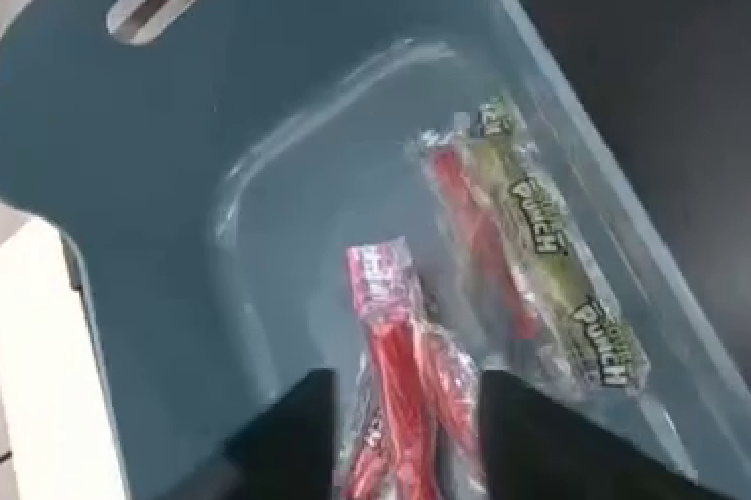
Distance from the claw tips to the stick packet at (391, 450) is estimated at 13 cm.
